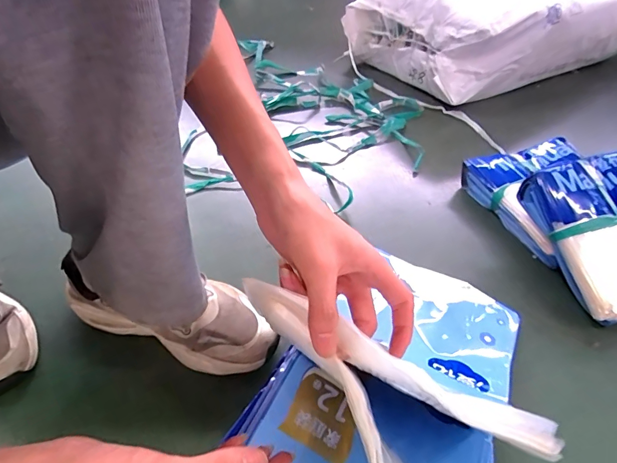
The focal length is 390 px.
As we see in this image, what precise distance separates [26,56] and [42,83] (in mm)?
17

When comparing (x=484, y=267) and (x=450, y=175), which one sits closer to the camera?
(x=484, y=267)

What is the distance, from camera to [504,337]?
46.6cm

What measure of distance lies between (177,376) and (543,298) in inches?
20.00

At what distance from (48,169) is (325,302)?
215mm

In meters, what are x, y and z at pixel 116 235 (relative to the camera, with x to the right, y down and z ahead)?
(-0.146, 0.003, 0.294)

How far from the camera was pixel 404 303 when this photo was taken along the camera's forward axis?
285mm

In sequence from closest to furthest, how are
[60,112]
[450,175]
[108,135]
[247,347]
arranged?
[60,112] < [108,135] < [247,347] < [450,175]

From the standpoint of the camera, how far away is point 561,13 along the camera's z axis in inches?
31.20

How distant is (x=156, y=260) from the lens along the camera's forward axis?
30.5 cm

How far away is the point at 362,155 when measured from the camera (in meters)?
0.778

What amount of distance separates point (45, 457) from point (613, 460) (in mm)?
528

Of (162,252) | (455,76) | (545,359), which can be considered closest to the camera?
(162,252)

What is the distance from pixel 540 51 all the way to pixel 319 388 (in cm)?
86.3

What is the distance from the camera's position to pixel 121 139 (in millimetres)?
234

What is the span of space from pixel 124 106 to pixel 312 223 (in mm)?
134

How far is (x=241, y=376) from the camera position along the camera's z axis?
1.554ft

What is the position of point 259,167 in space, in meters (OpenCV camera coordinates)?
(-0.037, -0.047, 0.291)

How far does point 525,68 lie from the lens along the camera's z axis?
87.8 centimetres

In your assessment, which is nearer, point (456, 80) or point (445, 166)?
point (445, 166)

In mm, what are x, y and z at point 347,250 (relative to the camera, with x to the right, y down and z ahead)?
(27, 13, 271)

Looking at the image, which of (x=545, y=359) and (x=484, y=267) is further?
(x=484, y=267)

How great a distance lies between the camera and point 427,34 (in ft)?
2.806
